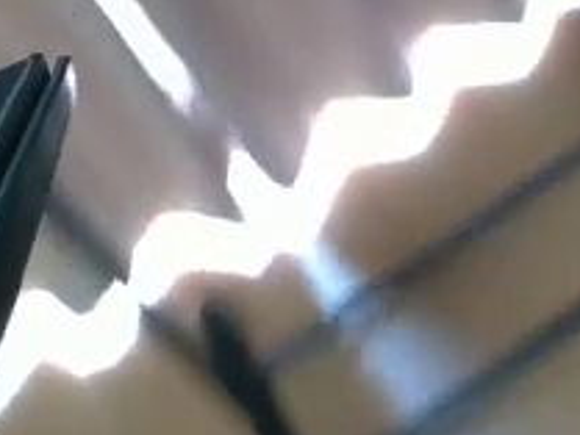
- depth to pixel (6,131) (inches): 5.7
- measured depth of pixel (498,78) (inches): 42.8
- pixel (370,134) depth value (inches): 43.8
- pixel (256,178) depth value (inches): 42.4
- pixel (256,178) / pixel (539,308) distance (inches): 14.1
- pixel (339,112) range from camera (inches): 43.1
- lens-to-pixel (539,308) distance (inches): 36.0
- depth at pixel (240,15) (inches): 37.4
